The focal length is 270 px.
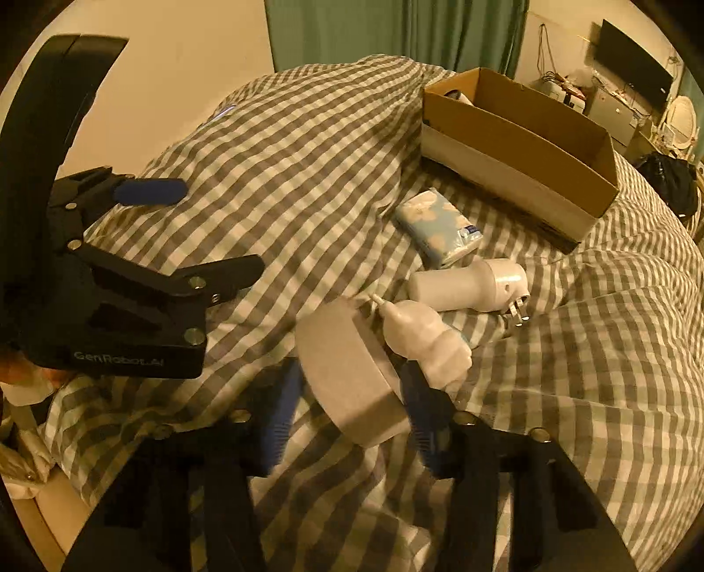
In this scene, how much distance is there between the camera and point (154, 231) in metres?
0.147

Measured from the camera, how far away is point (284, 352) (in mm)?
165

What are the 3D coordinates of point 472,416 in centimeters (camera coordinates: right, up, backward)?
(4.0, -4.0, -7.7)

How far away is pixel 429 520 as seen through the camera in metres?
0.086

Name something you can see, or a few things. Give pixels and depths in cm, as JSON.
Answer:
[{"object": "white rectangular block", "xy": [347, 369], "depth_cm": 10.8}, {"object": "open cardboard box", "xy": [519, 145], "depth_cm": 18.6}, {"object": "checked bedspread", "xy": [308, 145], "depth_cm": 22.5}, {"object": "small white squeeze bottle", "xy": [422, 339], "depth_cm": 15.6}, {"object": "blue tissue pack", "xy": [440, 229], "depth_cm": 22.6}]

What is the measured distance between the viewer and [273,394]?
0.087 metres

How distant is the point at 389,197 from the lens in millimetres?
256

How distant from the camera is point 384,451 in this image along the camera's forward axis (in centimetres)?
13.4

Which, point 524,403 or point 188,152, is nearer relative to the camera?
point 524,403

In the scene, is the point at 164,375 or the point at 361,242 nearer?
the point at 164,375

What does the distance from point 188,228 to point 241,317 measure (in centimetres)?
7.0

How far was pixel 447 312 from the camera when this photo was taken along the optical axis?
20.3 centimetres

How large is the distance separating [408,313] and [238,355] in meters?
0.106

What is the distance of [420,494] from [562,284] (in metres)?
0.223

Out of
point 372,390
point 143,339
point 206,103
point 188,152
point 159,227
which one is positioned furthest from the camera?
point 206,103

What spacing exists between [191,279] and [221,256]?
0.237 feet

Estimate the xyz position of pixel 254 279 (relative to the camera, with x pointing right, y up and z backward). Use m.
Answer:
(-0.047, 0.007, -0.127)

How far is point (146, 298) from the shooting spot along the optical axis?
78 millimetres
